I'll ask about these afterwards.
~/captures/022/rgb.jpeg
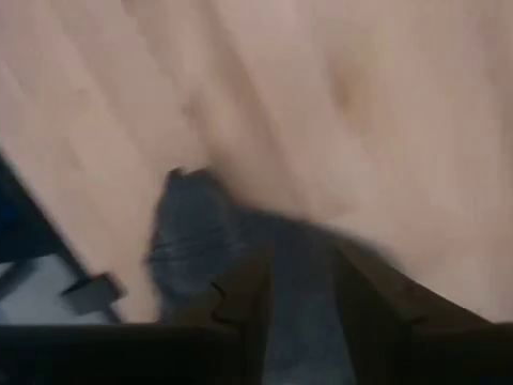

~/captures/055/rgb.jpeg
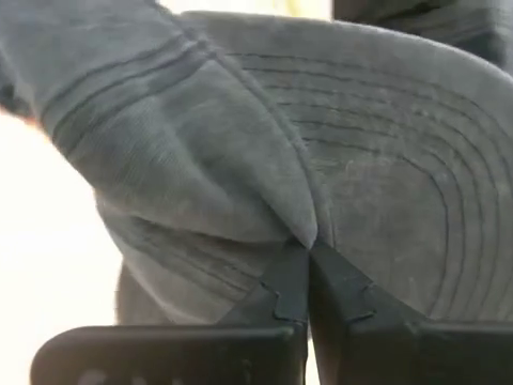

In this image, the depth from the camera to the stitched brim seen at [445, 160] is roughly 0.11 m.
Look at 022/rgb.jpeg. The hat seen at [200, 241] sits 0.21 m from the camera.
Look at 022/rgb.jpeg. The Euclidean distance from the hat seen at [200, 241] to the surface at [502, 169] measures 0.19 m.
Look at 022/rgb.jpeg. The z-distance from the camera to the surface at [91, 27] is 0.23 m.
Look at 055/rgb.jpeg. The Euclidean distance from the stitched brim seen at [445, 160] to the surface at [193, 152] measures 0.08 m.
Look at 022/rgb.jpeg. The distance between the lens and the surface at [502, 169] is 0.21 m.
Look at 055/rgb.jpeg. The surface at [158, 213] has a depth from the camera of 0.10 m.
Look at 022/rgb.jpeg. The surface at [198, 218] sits 0.21 m from the camera.
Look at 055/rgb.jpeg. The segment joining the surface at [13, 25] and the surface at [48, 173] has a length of 0.23 m.
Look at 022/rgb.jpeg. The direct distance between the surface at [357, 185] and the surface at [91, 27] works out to 0.20 m.
